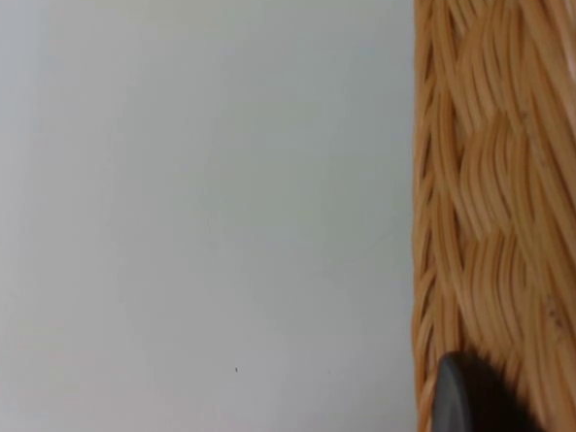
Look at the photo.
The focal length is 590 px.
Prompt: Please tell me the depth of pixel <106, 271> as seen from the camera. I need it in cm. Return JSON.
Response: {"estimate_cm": 19.7}

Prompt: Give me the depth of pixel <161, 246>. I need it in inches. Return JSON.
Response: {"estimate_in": 8.1}

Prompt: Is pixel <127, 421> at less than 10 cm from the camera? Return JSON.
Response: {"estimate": false}

